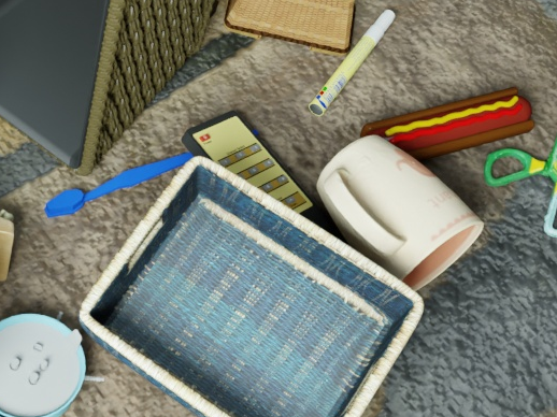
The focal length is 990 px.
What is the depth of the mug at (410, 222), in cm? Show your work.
Endpoints: (332, 157), (453, 264)
Physical size ≈ 11.8 cm
Size in the image = √((453 − 332)² + (264 − 157)²) = 162 px
Depth = focal length × physical size ÷ size in the image = 990 × 11.8 ÷ 162 = 72.1 cm
